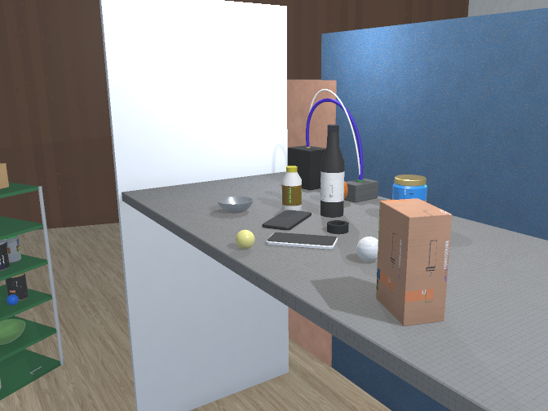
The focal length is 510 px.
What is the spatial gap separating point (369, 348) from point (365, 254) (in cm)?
28.6

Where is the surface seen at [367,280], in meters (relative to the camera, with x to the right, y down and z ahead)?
(0.164, 0.131, 0.891)

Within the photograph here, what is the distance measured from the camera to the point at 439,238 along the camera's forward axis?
2.298 ft

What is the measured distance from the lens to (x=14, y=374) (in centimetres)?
215.8

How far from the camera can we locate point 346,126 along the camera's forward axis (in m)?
1.87

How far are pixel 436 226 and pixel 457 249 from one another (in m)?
0.38

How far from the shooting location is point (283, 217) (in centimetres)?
127.0

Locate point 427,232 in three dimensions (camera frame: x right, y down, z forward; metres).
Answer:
(0.211, 0.036, 0.694)

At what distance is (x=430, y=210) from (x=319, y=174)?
0.91m

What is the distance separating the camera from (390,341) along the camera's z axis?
0.68m

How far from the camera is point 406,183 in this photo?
1181 millimetres

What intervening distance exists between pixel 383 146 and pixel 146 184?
2.620 feet

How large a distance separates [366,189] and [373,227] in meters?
0.28

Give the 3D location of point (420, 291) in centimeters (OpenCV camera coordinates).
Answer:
(20.7, 12.2, 71.4)

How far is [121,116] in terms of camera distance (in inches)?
61.78

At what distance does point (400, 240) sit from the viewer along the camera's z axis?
0.71m

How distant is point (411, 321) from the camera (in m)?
0.72

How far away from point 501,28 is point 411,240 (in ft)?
2.93
